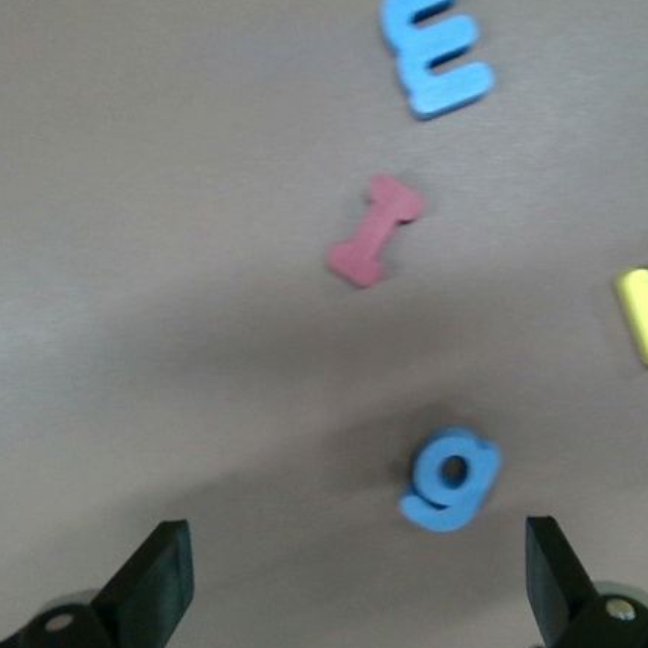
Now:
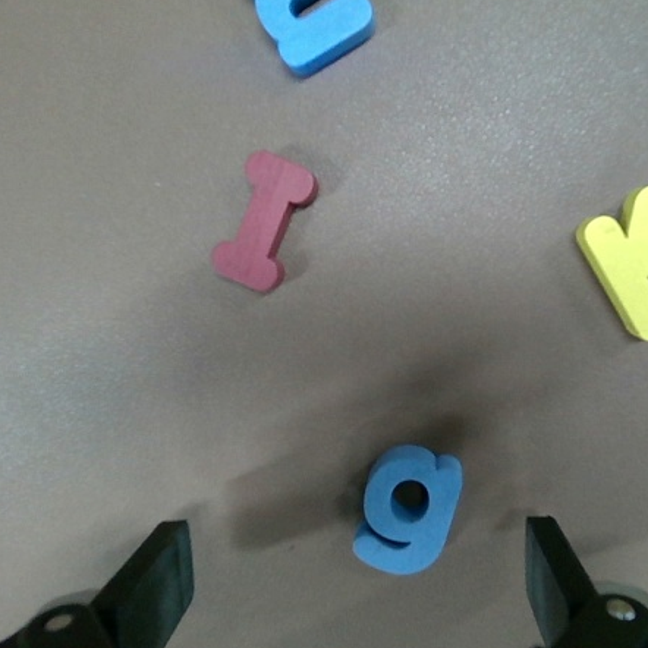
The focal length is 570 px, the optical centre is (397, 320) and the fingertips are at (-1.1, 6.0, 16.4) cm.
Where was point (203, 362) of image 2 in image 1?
[298, 337]
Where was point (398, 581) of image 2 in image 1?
[433, 537]
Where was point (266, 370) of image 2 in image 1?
[352, 350]
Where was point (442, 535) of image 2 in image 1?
[475, 503]
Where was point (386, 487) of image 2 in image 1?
[436, 458]
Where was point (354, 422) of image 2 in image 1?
[417, 403]
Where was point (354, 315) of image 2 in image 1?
[432, 316]
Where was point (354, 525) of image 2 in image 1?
[402, 487]
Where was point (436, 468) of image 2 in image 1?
[480, 449]
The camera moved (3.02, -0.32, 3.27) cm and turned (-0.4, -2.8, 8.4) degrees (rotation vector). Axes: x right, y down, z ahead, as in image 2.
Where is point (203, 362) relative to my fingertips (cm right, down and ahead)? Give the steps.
In image 1: (298, 337)
Lens distortion: small
Without the rotation = (298, 337) rotated by (0.4, 2.8, -8.4) degrees = (330, 345)
Parallax in x = 330 − 203 = 127 px
Pixels from centre = 330 − 397 = -67 px
Depth = (focal length × move right − pixels from centre × move ahead) ÷ parallax = (570 × 3.02 − (-67) × 3.27) ÷ 127 = (1721.4 − (-219.09)) ÷ 127 = 1940.49 ÷ 127 = 15.3 cm
Right of the camera = (x − centre x) × depth ÷ focal length = (203 − 397) × 15.3 ÷ 570 = -5.2 cm
Down from the camera = (y − centre y) × depth ÷ focal length = (362 − 320) × 15.3 ÷ 570 = 1.1 cm
From the fingertips = (right, down, depth) − fingertips = (-5.2, 1.1, 15.3) − (-1.1, 6.0, 16.4) = (-4.1, -4.9, -1.1) cm
Is that point where the fingertips would close? no
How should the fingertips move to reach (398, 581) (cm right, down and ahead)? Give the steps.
In image 1: (433, 537)
Lens distortion: small
Without the rotation = (433, 537) rotated by (0.4, 2.8, -8.4) degrees = (492, 524)
Parallax in x = 492 − 398 = 94 px
Pixels from centre = 492 − 397 = 95 px
Depth = (focal length × move right − pixels from centre × move ahead) ÷ parallax = (570 × 3.02 − 95 × 3.27) ÷ 94 = (1721.4 − 310.65) ÷ 94 = 1410.75 ÷ 94 = 15.0 cm
Right of the camera = (x − centre x) × depth ÷ focal length = (398 − 397) × 15.0 ÷ 570 = 0.0 cm
Down from the camera = (y − centre y) × depth ÷ focal length = (581 − 320) × 15.0 ÷ 570 = 6.9 cm
From the fingertips = (right, down, depth) − fingertips = (0.0, 6.9, 15.0) − (-1.1, 6.0, 16.4) = (1.1, 0.9, -1.4) cm
Is that point where the fingertips would close? yes
